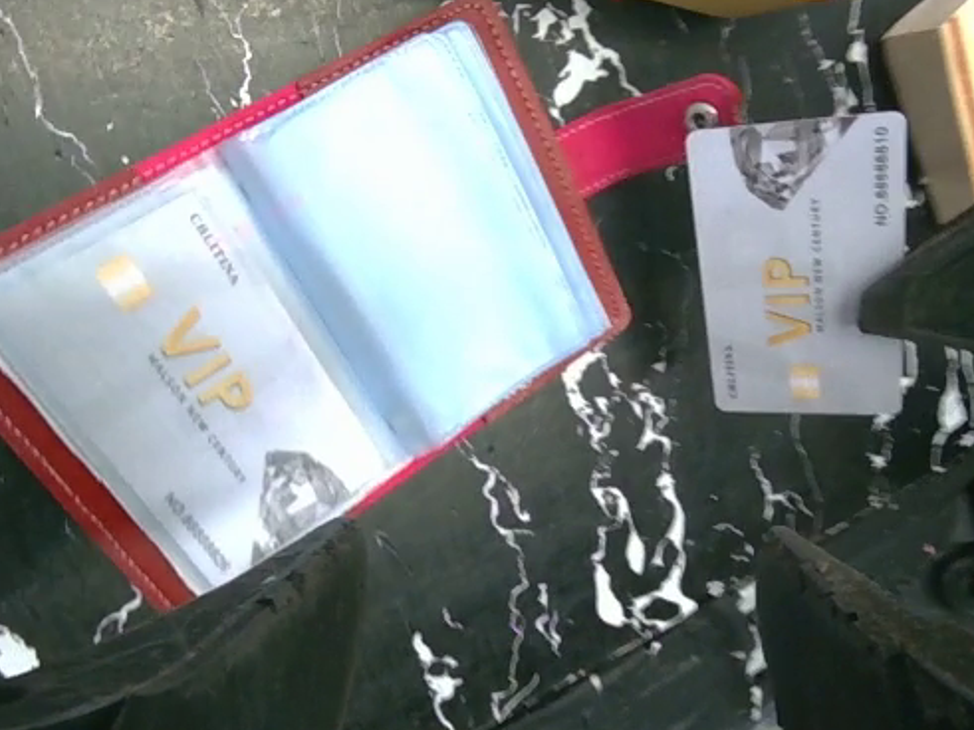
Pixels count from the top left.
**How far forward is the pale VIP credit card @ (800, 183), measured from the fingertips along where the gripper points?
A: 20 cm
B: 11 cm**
B

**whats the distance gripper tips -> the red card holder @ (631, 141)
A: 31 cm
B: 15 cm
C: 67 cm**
B

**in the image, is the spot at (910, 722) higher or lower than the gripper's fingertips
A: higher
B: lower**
B

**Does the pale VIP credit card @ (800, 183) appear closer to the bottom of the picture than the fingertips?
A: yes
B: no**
B

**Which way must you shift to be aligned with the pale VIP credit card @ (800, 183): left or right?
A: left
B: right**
B

